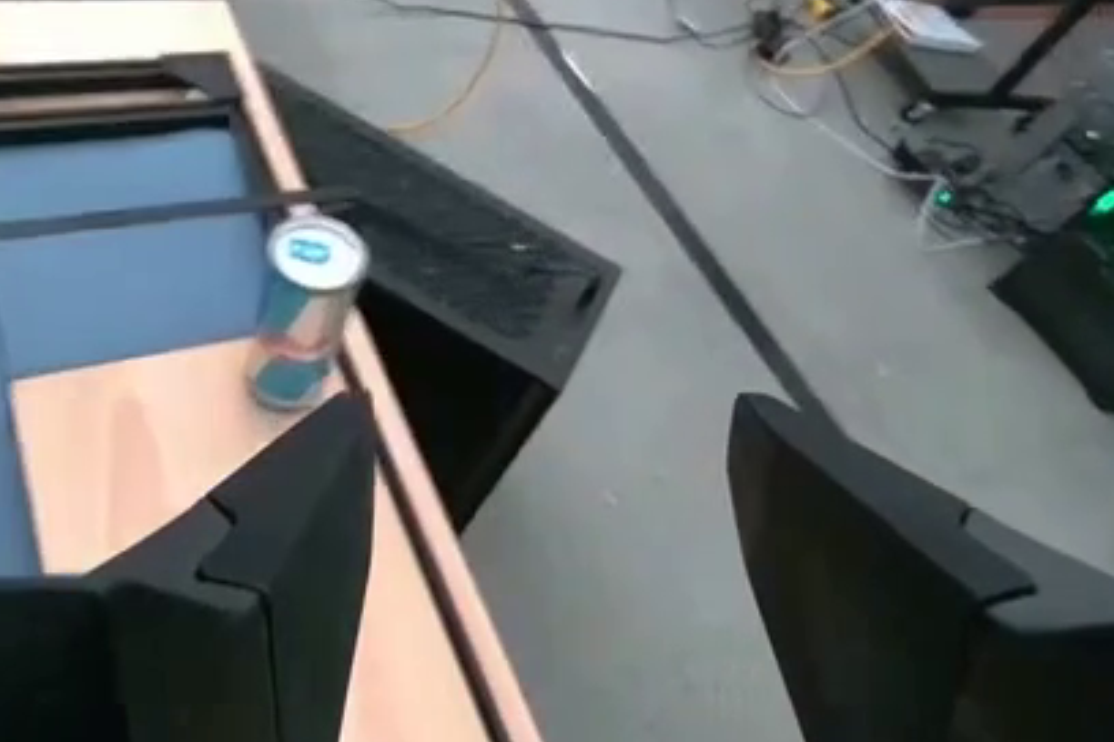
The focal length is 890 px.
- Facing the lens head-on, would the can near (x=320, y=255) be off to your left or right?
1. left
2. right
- 2
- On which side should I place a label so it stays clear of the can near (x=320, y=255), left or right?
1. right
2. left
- 1
